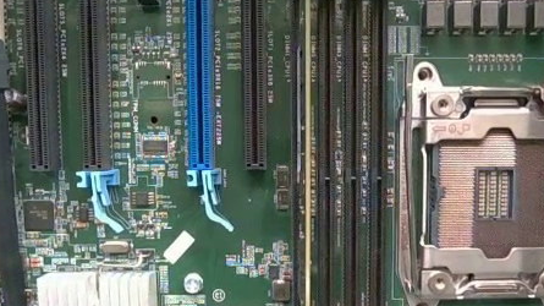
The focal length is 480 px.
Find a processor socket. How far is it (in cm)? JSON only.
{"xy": [493, 189], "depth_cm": 19.5}
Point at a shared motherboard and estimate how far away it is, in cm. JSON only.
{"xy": [311, 113], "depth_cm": 19.3}
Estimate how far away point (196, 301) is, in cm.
19.9
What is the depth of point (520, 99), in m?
0.193
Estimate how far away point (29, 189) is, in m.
0.195
